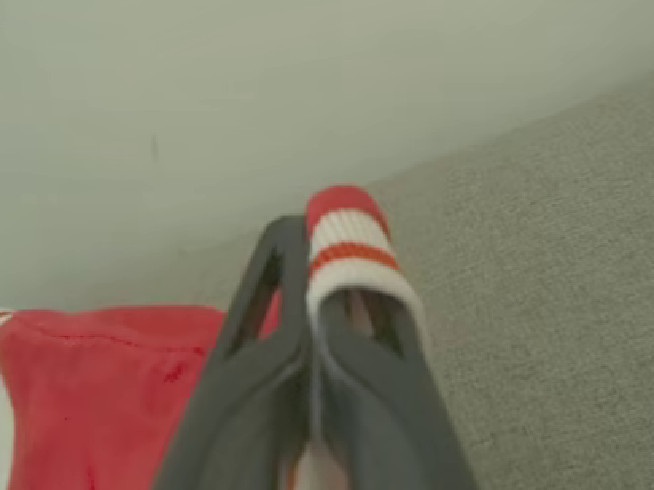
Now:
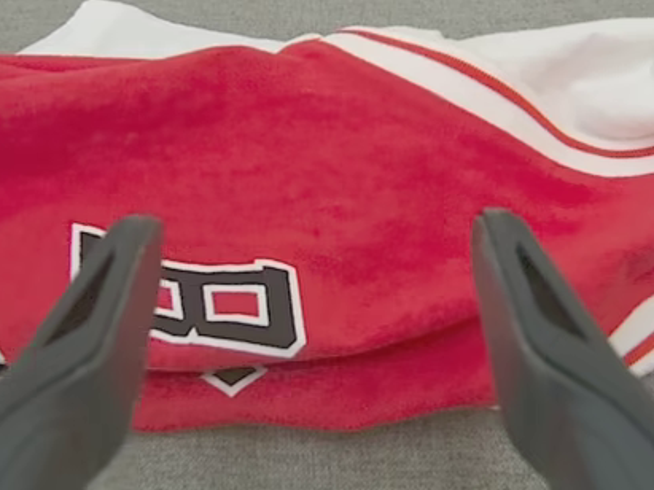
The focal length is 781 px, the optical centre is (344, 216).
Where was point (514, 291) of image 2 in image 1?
moved
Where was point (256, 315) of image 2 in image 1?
out of view
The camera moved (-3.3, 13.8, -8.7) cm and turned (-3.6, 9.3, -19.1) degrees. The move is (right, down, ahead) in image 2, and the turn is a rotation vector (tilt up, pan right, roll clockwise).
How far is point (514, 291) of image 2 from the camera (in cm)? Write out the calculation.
In image 1: it moved, so can't triangulate
Depth by eye ~ 9.6 cm
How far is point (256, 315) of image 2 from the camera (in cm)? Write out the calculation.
In image 1: out of view, so can't triangulate
Depth by eye ~ 19.5 cm
